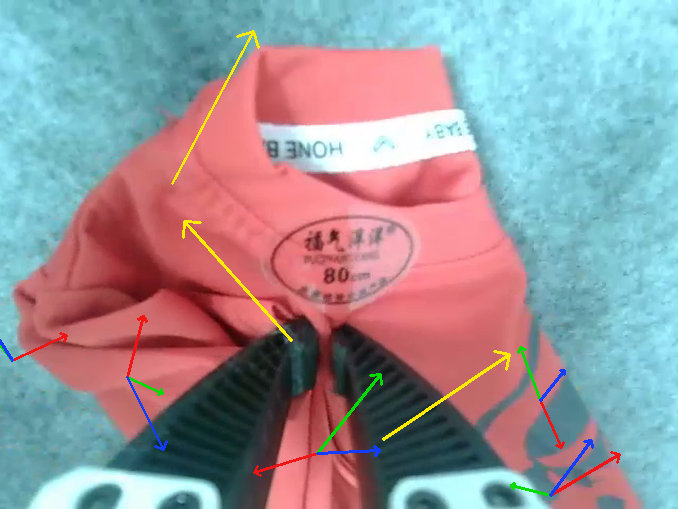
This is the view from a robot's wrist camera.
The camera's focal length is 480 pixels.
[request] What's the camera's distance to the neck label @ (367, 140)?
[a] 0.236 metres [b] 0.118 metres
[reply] b
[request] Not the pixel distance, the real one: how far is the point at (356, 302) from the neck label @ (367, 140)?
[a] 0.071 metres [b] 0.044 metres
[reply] b
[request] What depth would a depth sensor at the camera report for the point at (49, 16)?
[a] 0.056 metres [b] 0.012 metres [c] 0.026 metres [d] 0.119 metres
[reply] d
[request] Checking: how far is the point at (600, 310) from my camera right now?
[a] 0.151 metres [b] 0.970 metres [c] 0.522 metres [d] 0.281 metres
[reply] a
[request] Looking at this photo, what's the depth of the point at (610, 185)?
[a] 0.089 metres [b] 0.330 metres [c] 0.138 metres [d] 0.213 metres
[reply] c
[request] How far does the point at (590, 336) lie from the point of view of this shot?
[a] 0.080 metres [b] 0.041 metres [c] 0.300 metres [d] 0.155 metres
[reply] d
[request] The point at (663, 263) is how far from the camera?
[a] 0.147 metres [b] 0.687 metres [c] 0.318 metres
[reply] a
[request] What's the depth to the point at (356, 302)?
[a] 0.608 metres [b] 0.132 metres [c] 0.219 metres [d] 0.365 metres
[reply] b
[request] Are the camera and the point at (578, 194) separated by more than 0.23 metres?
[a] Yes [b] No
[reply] b
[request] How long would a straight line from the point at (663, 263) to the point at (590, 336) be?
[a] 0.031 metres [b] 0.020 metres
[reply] a
